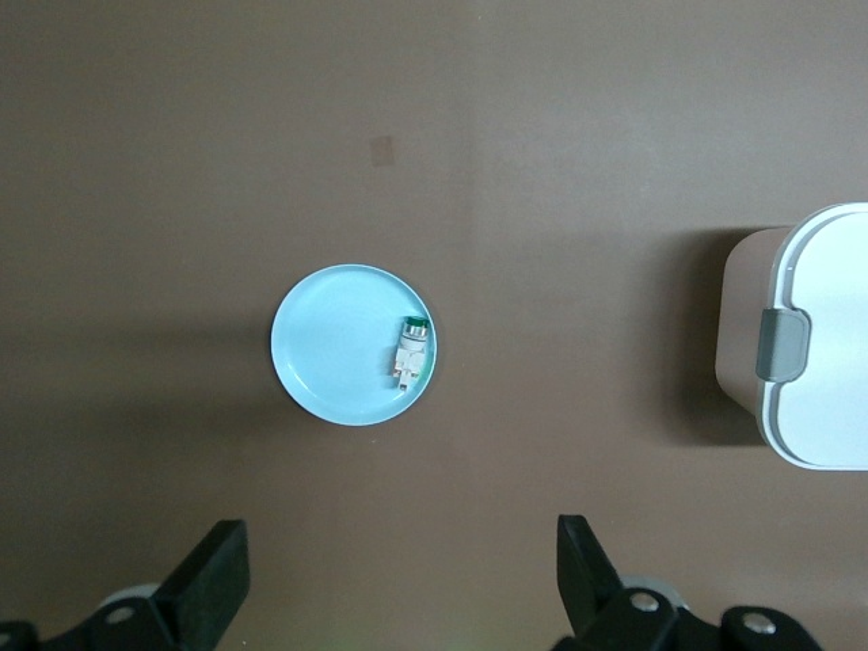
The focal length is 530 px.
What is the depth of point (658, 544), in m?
0.66
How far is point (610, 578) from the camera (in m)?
0.12
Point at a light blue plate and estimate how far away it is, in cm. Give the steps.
Position in the image: (335, 331)
Opposite edges: (271, 345), (436, 345)
Apparent size = 436 − 271 = 165 px
True size ≈ 18.5 cm
Distance from the camera = focal length × true size ÷ apparent size = 530 × 18.5 ÷ 165 = 59.4 cm
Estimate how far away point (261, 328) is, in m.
0.60
